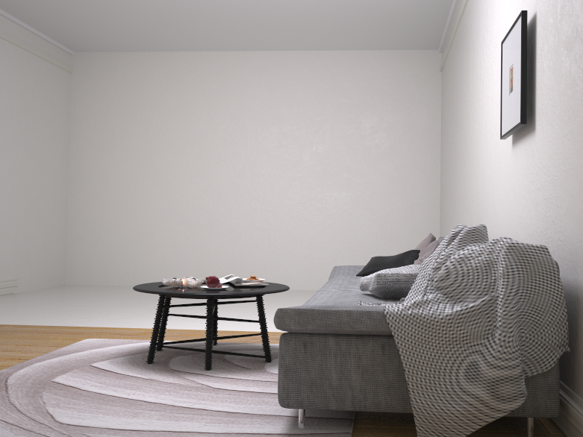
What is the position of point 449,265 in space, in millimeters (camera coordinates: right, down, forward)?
(627, 188, 2591)

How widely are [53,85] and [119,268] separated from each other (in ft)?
8.44

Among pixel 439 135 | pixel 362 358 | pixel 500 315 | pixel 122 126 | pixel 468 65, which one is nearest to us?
pixel 500 315

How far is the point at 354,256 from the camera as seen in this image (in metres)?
8.74

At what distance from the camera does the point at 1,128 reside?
25.2 ft

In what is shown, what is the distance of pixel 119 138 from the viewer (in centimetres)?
920

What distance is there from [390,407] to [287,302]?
4830 millimetres

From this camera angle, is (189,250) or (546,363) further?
(189,250)

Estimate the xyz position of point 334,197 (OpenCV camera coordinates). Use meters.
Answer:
(0.58, -0.28, 8.79)

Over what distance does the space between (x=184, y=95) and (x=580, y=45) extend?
7167 mm

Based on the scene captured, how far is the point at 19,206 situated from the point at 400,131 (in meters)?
4.82

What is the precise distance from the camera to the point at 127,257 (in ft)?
30.1

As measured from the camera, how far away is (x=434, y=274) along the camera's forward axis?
2.69 m

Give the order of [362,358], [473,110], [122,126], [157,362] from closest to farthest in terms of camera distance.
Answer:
[362,358]
[157,362]
[473,110]
[122,126]

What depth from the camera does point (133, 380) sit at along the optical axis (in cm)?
344

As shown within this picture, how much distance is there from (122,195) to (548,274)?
24.7 ft

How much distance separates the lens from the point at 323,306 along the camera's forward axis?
2.55 metres

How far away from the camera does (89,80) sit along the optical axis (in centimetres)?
928

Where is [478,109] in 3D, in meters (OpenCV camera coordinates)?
(1.49, -0.87, 5.18)

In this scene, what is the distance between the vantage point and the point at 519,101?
3309 millimetres

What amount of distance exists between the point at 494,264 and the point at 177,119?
23.5ft

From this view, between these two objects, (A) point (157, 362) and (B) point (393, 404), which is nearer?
(B) point (393, 404)
